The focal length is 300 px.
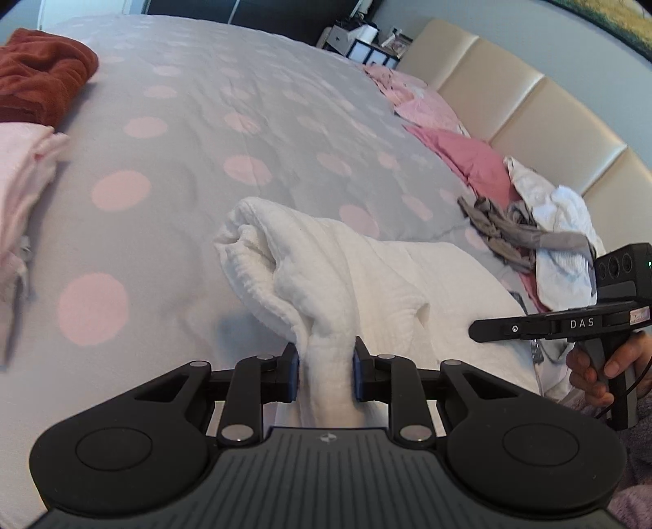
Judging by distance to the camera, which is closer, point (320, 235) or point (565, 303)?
point (320, 235)

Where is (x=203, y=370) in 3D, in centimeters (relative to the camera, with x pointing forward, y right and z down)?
(9.0, -4.1, 3.2)

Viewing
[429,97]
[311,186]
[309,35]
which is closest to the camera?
[311,186]

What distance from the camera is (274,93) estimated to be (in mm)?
640

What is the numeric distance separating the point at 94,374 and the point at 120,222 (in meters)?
0.159

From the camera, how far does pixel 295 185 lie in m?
0.431

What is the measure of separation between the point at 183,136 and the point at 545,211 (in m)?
0.813

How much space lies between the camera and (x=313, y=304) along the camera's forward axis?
0.457 feet

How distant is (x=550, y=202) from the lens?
0.635 meters

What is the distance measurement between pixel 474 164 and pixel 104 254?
0.959 m

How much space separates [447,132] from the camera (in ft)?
3.091

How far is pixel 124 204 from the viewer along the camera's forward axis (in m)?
0.274

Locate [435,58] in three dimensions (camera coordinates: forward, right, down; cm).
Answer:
(130.3, 59.6, -118.3)

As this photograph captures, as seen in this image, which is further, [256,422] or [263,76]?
[263,76]

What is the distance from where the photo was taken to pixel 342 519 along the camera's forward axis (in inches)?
1.45

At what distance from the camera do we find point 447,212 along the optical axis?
0.622 m

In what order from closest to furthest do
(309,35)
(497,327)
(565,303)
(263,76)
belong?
(497,327) → (565,303) → (263,76) → (309,35)

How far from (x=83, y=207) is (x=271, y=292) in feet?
0.882

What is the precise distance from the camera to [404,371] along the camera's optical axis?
0.089 metres

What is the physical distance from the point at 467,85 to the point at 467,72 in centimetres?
8.0

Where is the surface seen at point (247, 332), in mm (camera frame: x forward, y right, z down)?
(264, -72, 54)

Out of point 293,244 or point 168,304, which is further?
point 168,304

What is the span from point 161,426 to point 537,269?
0.767 meters
